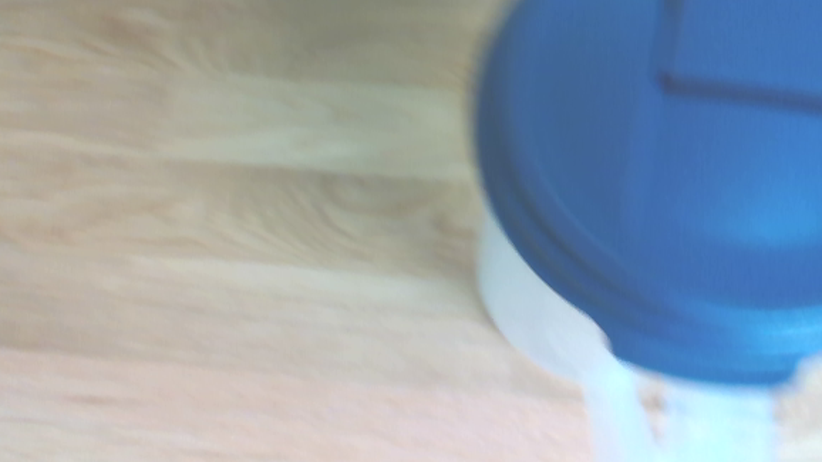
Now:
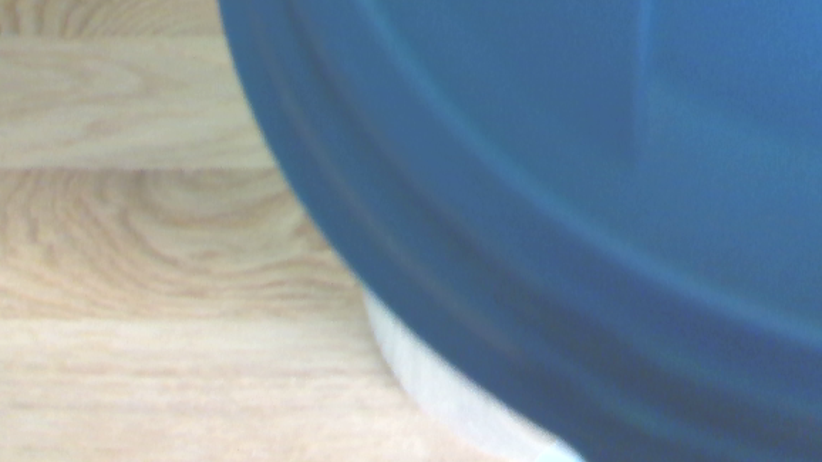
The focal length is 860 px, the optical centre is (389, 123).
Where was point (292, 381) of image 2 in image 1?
[422, 321]
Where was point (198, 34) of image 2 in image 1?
[371, 82]
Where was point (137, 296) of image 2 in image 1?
[324, 255]
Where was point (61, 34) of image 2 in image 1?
[280, 76]
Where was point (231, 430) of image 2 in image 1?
[381, 347]
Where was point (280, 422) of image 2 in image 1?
[414, 347]
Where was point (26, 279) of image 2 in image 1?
[253, 238]
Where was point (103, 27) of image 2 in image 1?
[307, 72]
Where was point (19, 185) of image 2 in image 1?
[250, 176]
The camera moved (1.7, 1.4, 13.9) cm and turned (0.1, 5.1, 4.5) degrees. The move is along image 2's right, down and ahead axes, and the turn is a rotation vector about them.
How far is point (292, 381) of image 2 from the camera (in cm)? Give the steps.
In image 1: (422, 321)
Lens distortion: small
Without the rotation = (422, 321) rotated by (-0.1, -5.1, -4.5) degrees = (361, 322)
Disparity in x = 361 - 292 = 69 px
Pixels from centre = 361 - 389 = -28 px
Depth = (focal length × move right - pixels from centre × move ahead) / disparity = (860 × 1.7 - (-28) × 13.9) / 69 = (1462 - (-389.2)) / 69 = 1851.2 / 69 = 26.8 cm
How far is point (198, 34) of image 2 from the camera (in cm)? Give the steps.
In image 1: (371, 82)
Lens distortion: small
Without the rotation = (371, 82) rotated by (-0.1, -5.1, -4.5) degrees = (291, 88)
Disparity in x = 291 - 198 = 93 px
Pixels from centre = 291 - 389 = -98 px
Depth = (focal length × move right - pixels from centre × move ahead) / disparity = (860 × 1.7 - (-98) × 13.9) / 93 = (1462 - (-1362.2)) / 93 = 2824.2 / 93 = 30.4 cm
